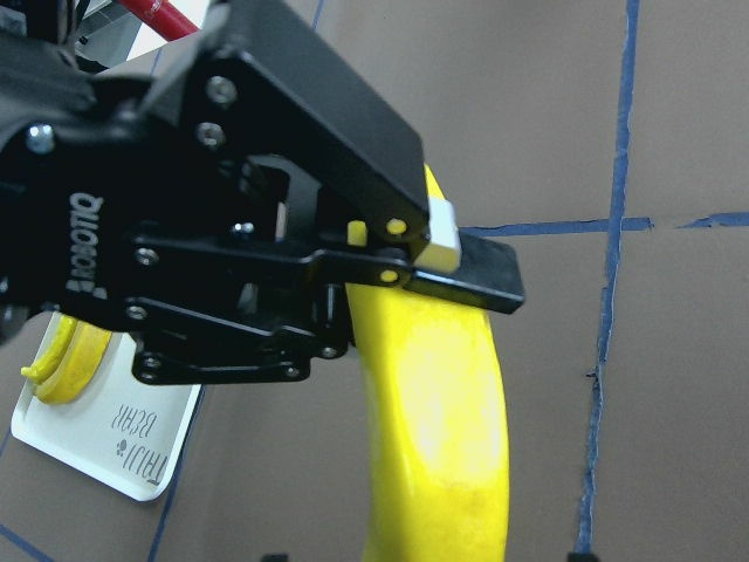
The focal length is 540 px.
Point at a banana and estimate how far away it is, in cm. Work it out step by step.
Position in the image: (78, 365)
Opposite edges: (63, 358), (91, 377)
Size in pixels = sqrt((91 - 63)^2 + (377 - 358)^2) = 34 px
Physical size: about 4.1 cm
Depth = focal length * physical size / size in pixels = 540 * 4.1 / 34 = 65.1 cm
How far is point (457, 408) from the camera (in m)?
0.164
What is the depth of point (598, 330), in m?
0.372
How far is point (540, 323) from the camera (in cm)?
39.7
